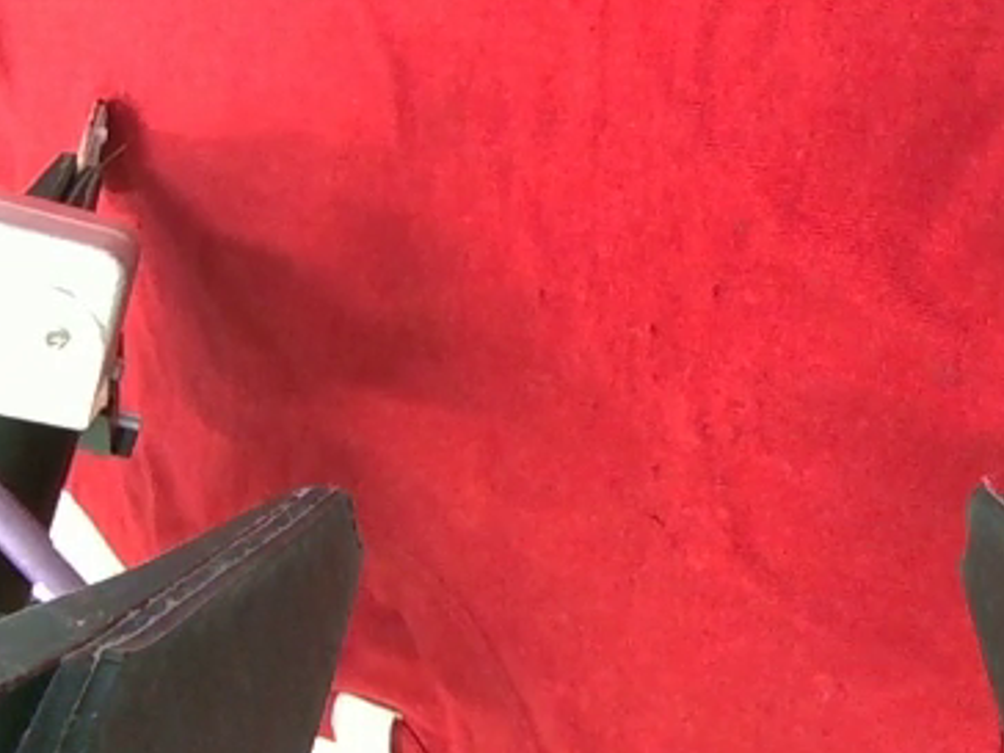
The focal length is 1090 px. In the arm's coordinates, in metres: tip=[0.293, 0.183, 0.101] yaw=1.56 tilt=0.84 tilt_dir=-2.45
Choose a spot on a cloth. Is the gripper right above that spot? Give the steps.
Cloth: at (657, 177)
Going straight down, the gripper lands at: (921, 318)
Gap right in the picture ≈ -0.069 m
Gap up in the picture ≈ 0.023 m
Picture right, in the arm's axes = (cos(yaw), sin(yaw)) = (cos(1.56), sin(1.56)) = (0.011, 1.000)
Picture up, in the arm's axes = (-sin(yaw), cos(yaw)) = (-1.000, 0.011)
Move = gap right * picture right + gap up * picture up = -0.069 * (0.011, 1.000) + 0.023 * (-1.000, 0.011) = (-0.024, -0.069) m
New position = tip + move = (0.293, 0.183) + (-0.024, -0.069) = (0.269, 0.114) m
Distance to move = sqrt((-0.024)^2 + (-0.069)^2) = 0.073 m
Lined up (within 0.02 m)? 0.073 >= 0.02, so no
